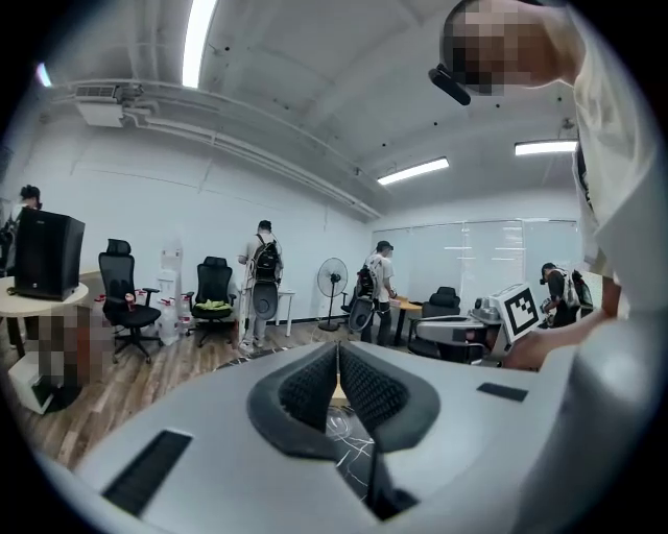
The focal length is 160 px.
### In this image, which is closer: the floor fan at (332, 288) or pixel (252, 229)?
pixel (252, 229)

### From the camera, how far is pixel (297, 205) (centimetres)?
297.1 cm

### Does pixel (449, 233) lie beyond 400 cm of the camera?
no

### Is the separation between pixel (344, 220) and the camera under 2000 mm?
no

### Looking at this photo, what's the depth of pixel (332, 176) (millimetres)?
3231 mm

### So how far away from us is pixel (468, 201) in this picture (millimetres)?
2375 mm

